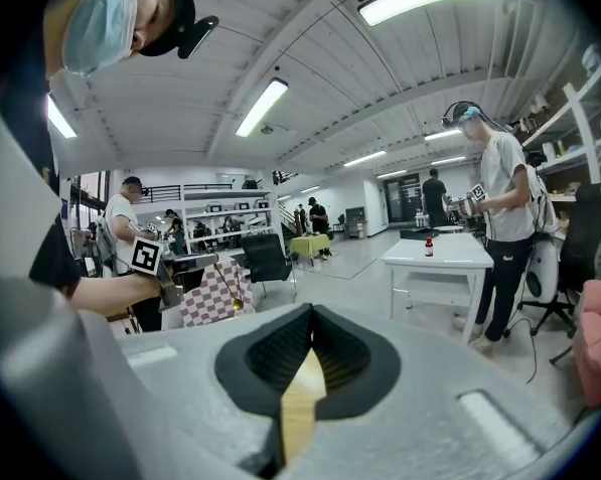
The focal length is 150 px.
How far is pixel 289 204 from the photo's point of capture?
20.650ft

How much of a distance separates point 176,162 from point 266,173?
87.77 inches

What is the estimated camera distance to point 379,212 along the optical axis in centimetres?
557.8

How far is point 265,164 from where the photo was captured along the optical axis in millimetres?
3882

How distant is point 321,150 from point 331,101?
1928 mm

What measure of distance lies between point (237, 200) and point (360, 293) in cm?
317.4

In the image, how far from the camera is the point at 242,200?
3.48 m

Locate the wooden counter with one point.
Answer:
[301,404]

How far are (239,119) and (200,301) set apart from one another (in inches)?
109.86

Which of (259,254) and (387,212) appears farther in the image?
(387,212)

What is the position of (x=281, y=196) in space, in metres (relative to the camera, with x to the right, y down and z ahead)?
(-0.813, -1.817, 6.235)

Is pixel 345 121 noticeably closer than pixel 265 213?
Yes

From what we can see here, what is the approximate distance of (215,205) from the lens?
112.93 inches

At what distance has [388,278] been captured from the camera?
861mm

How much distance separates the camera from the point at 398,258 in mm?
801

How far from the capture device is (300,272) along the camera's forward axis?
3.23m

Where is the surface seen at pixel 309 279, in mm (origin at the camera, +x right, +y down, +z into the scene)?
(166, 733, 2803)

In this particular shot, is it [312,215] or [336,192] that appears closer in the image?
[312,215]
